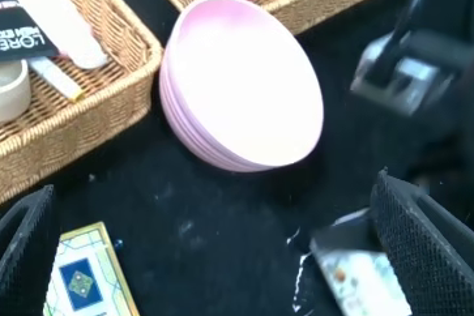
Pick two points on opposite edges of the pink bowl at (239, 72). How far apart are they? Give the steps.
True span ≈ 14.6 cm
Edges: (179, 20), (309, 150)
Span in the image = √((309 − 179)² + (150 − 20)²) = 184 px
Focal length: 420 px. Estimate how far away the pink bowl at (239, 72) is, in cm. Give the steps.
Depth = focal length × true span / span in the image = 420 × 14.6 / 184 = 33.3 cm
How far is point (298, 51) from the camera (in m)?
0.375
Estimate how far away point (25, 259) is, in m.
0.092
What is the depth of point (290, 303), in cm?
34.5
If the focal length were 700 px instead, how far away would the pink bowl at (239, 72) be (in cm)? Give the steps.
Depth = focal length × true span / span in the image = 700 × 14.6 / 184 = 55.5 cm
